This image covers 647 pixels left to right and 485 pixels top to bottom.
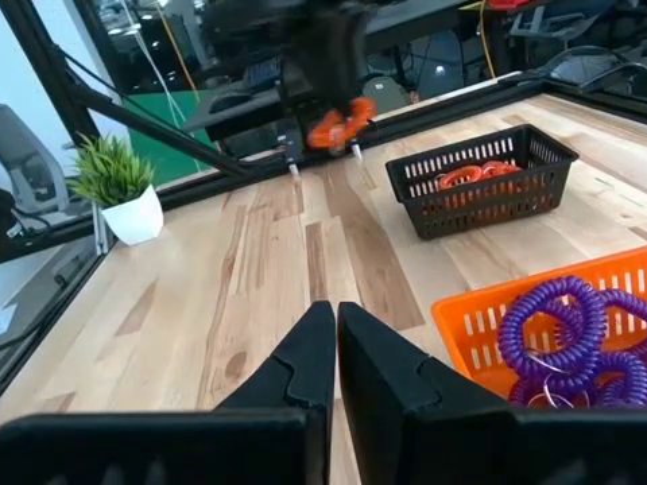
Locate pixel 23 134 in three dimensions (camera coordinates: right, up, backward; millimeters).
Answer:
(-1977, 716, -2750)

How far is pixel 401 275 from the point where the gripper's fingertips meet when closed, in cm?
29.8

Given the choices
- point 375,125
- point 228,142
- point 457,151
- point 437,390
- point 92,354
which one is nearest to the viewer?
point 437,390

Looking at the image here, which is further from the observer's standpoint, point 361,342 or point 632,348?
point 632,348

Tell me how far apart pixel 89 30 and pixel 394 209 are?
388.2 cm

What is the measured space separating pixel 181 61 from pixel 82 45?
772 mm

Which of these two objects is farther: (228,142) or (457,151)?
(228,142)

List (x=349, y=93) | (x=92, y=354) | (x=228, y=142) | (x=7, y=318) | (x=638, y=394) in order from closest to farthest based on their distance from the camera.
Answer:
(x=638, y=394) → (x=349, y=93) → (x=92, y=354) → (x=228, y=142) → (x=7, y=318)

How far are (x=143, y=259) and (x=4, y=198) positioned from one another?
0.380 m

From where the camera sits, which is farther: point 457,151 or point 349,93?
point 457,151

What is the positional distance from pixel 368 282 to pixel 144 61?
385.4 centimetres

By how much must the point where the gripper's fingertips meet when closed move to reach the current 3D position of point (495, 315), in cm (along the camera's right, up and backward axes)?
(9.7, -2.5, -15.3)

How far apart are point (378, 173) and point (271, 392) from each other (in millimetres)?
583

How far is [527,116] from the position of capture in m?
0.650

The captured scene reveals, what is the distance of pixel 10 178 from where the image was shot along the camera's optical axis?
2.860m

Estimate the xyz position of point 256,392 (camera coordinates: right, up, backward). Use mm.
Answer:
(-10, -21, -61)

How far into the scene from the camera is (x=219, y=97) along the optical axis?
120.8 centimetres

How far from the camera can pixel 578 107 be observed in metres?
0.625

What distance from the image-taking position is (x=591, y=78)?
62.3 centimetres

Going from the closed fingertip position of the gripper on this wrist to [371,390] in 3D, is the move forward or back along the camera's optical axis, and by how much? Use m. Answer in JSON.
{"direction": "back", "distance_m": 0.035}

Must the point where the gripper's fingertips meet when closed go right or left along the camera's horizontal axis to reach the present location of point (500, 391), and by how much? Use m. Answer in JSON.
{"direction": "right", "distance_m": 0.101}

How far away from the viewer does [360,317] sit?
9.5 centimetres

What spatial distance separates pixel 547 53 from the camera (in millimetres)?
3382

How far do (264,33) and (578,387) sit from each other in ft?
0.861

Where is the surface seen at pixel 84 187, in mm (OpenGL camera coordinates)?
(-347, 79, -612)

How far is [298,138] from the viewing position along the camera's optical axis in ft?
2.409

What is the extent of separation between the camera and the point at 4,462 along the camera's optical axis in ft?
0.110
